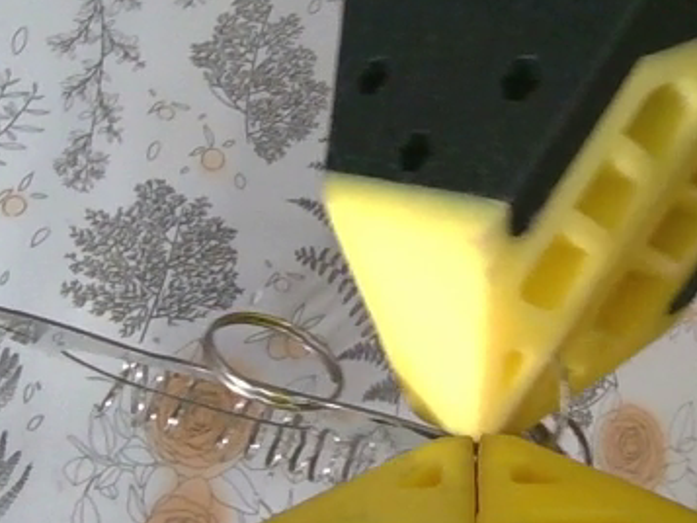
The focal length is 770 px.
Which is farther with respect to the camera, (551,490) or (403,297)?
(403,297)

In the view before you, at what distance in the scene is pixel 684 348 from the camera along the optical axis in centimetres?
37.2

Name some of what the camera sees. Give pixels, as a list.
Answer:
- keyring [287, 397]

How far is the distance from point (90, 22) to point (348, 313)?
0.155 meters

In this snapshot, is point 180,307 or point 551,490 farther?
point 180,307

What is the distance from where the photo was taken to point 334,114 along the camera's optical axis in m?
0.113

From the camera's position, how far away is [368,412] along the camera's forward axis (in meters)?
0.314

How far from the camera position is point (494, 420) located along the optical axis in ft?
0.340

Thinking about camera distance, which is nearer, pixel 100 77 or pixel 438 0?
pixel 438 0

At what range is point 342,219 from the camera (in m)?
0.108

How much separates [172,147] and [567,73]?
24.9 cm

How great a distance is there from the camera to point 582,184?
8.7 centimetres

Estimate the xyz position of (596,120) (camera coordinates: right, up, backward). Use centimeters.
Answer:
(2.8, 1.6, -8.3)

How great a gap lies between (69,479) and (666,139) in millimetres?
246

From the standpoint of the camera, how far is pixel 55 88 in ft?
0.992

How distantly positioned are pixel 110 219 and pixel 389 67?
215 mm

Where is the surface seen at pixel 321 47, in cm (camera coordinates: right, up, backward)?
(-1.2, 9.6, -34.0)

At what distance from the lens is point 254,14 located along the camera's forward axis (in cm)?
33.3
